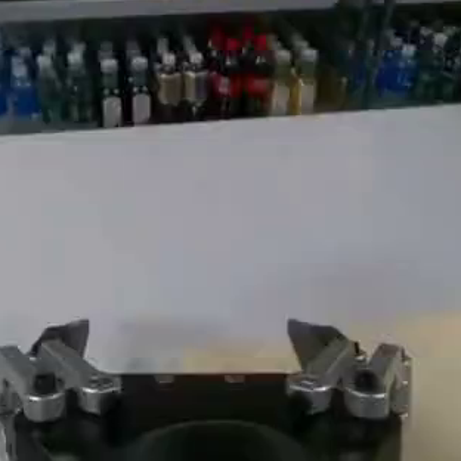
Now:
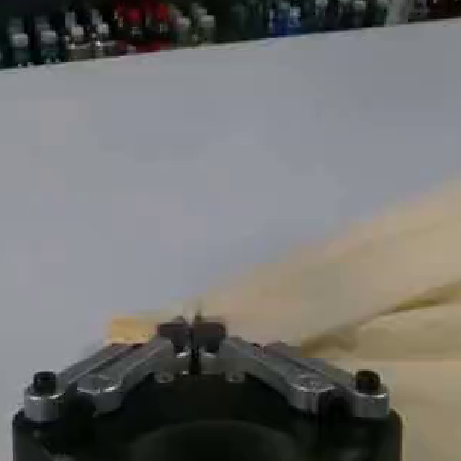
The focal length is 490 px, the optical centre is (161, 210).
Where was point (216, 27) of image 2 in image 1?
[318, 61]
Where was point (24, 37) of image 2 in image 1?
[114, 63]
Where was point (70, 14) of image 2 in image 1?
[162, 39]
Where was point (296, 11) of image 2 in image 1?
[410, 48]
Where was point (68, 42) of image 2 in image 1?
[158, 70]
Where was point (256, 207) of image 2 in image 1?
[444, 394]
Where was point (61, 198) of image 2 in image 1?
[169, 342]
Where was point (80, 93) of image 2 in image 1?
[189, 171]
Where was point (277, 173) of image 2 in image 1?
out of view
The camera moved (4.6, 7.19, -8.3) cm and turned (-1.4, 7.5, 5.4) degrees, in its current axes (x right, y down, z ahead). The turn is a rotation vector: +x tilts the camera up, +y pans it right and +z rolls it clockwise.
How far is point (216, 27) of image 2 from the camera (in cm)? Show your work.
Match in image 1: (318, 61)
Lens distortion: small
Corrected for the turn = (318, 61) rotated by (1.4, -7.5, -5.4) degrees = (236, 42)
Parallax in x = 236 - 216 = 20 px
Pixels from centre = 236 - 161 = 75 px
Depth = (focal length * move right - pixels from centre * move ahead) / parallax = (490 * 4.6 - 75 * (-8.3)) / 20 = (2254 - (-622.5)) / 20 = 2876.5 / 20 = 143.8 cm
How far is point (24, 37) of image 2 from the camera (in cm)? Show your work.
Match in image 1: (114, 63)
Lens distortion: small
Corrected for the turn = (114, 63) rotated by (1.4, -7.5, -5.4) degrees = (33, 55)
Parallax in y = 55 - 37 = 18 px
Pixels from centre = 55 - 210 = -155 px
Depth = (focal length * move down - pixels from centre * move ahead) / parallax = (490 * 7.19 - (-155) * (-8.3)) / 18 = (3523.1 - 1286.5) / 18 = 2236.6 / 18 = 124.3 cm
